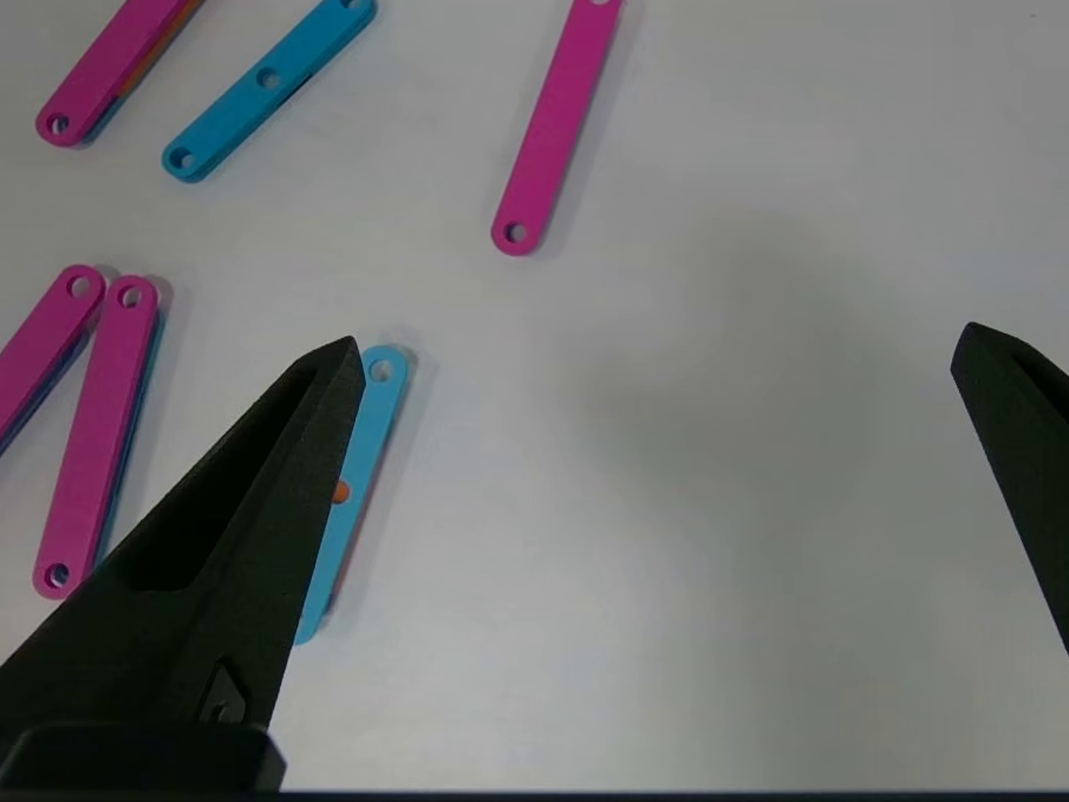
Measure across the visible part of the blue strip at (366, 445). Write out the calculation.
Physical span ~ 10.5 cm
Edge pixels: (328, 608), (390, 348)
Span in pixels = sqrt((390 - 328)**2 + (608 - 348)**2) = 267 px
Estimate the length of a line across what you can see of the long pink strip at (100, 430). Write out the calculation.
Physical span ~ 12.9 cm
Edge pixels: (56, 598), (140, 278)
Span in pixels = sqrt((140 - 56)**2 + (598 - 278)**2) = 331 px
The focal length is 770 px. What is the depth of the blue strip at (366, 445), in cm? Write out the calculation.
Distance from the camera = focal length * physical span / span in pixels = 770 * 10.5 / 267 = 30.3 cm
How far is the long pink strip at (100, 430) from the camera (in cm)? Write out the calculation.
Distance from the camera = focal length * physical span / span in pixels = 770 * 12.9 / 331 = 30.0 cm
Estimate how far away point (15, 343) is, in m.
0.309
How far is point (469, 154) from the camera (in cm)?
33.2
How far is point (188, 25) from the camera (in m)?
0.343
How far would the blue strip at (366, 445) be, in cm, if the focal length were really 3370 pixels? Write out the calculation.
Distance from the camera = focal length * physical span / span in pixels = 3370 * 10.5 / 267 = 132.5 cm
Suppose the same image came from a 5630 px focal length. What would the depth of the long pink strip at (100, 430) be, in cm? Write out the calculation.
Distance from the camera = focal length * physical span / span in pixels = 5630 * 12.9 / 331 = 219.4 cm
